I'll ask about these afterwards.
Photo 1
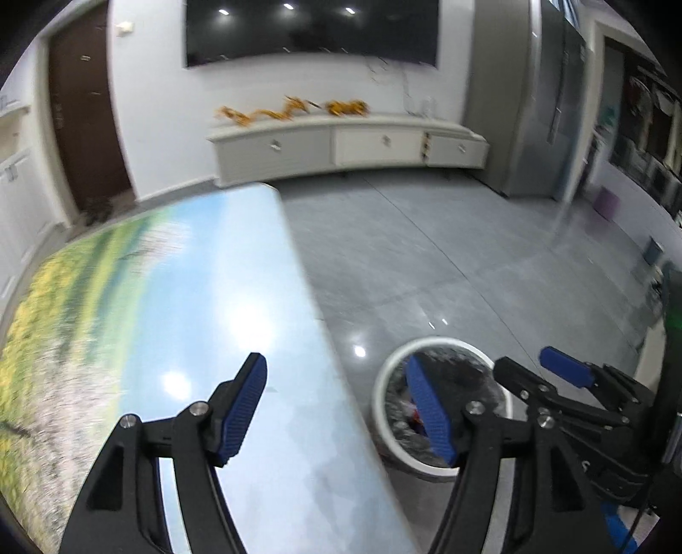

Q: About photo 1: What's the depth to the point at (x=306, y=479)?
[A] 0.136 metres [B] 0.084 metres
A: [A] 0.136 metres
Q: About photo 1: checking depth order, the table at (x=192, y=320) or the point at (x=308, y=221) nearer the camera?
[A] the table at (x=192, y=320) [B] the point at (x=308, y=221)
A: [A] the table at (x=192, y=320)
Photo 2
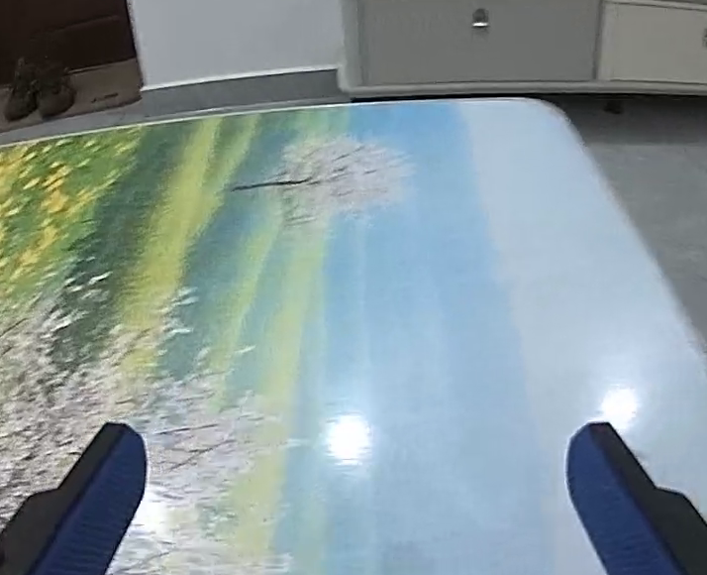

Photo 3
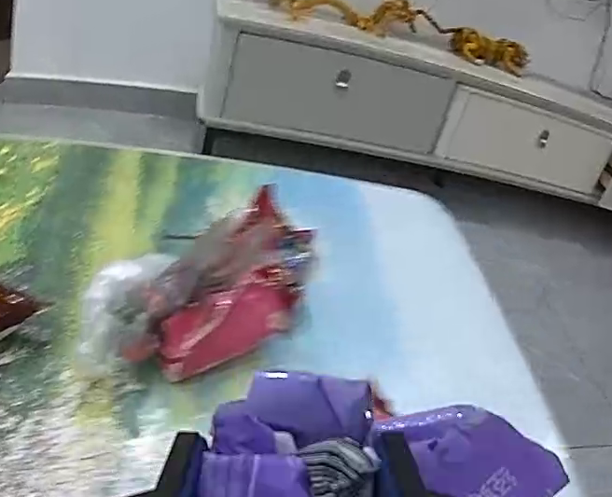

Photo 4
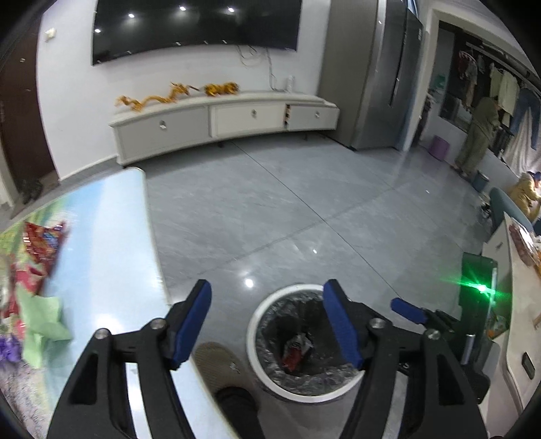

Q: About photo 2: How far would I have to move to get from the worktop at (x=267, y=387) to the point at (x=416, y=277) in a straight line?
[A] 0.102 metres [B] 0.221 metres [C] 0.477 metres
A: [A] 0.102 metres
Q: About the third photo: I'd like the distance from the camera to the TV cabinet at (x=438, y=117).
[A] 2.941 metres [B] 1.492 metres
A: [B] 1.492 metres
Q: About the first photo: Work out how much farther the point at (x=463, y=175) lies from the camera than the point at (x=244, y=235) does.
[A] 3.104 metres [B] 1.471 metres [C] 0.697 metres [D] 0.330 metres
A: [B] 1.471 metres
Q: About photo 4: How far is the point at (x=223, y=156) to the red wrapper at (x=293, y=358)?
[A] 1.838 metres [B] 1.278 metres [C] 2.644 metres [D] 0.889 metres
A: [B] 1.278 metres
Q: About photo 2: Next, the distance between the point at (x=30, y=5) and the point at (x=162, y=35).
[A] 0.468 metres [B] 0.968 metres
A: [B] 0.968 metres
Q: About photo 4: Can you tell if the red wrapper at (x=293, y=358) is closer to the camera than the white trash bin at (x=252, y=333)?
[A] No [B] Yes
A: [A] No
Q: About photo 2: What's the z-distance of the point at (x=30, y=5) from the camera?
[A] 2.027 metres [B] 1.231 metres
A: [A] 2.027 metres
